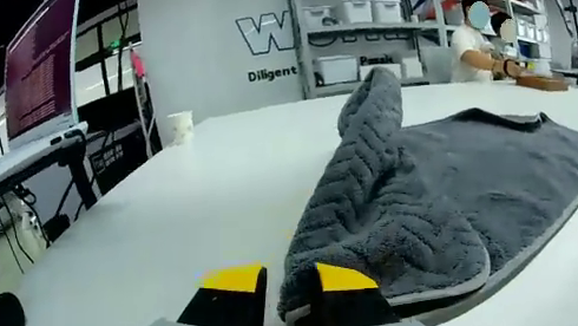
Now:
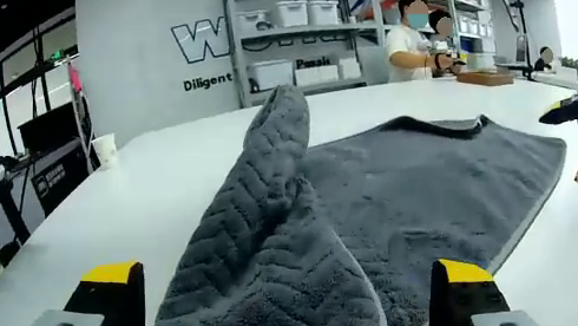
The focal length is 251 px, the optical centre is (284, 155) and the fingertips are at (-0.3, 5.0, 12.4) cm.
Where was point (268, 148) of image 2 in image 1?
[378, 113]
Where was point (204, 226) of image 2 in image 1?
[331, 172]
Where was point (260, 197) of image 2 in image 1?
[379, 151]
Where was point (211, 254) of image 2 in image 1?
[341, 195]
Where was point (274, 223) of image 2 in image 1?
[385, 177]
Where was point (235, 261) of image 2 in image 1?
[359, 204]
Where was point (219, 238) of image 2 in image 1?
[348, 181]
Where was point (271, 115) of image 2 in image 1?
[374, 90]
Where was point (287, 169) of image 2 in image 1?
[394, 133]
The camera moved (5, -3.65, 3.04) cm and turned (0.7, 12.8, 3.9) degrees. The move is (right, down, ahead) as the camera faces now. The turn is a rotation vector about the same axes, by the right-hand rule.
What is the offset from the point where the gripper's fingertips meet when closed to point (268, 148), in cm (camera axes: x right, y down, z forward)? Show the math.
Match in image 1: (378, 113)
Lens distortion: too large to triangulate
Depth ≈ 22.2 cm
Right of the camera = (x - centre x) * depth / focal length = (268 - 284) * 22.2 / 251 = -1.4 cm
Down from the camera = (y - centre y) * depth / focal length = (148 - 155) * 22.2 / 251 = -0.6 cm
Offset = (right, down, depth) - fingertips = (-1.4, -0.6, 22.2) - (-0.3, 5.0, 12.4) = (-1.1, -5.6, 9.8) cm
Between the fingers? no
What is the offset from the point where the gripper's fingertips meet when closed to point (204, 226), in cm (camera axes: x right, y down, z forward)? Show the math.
Match in image 1: (331, 172)
Lens distortion: too large to triangulate
Depth ≈ 16.7 cm
Right of the camera ≈ -5.7 cm
Down from the camera ≈ 5.0 cm
Offset = (right, down, depth) - fingertips = (-5.7, 5.0, 16.7) - (-0.3, 5.0, 12.4) = (-5.4, 0.0, 4.3) cm
Between the fingers? no
